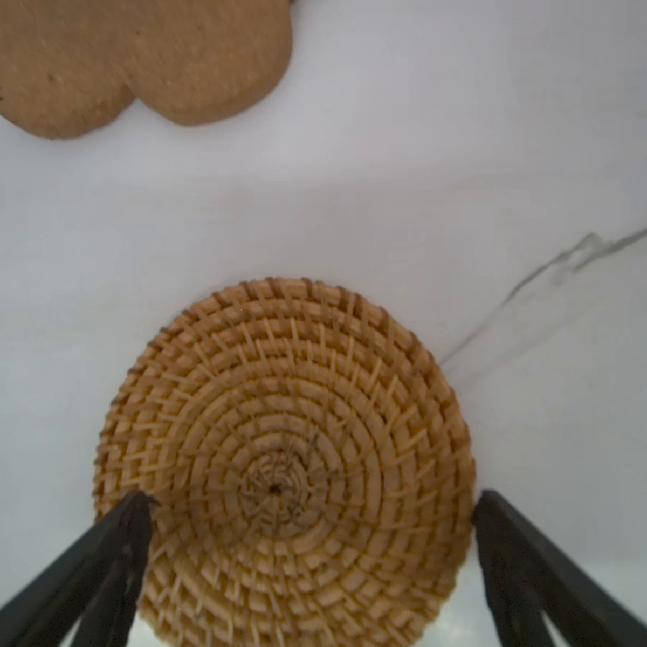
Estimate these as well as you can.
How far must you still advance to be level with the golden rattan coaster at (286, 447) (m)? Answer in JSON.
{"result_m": 0.008}
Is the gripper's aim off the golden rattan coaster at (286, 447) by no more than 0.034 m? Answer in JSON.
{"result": true}
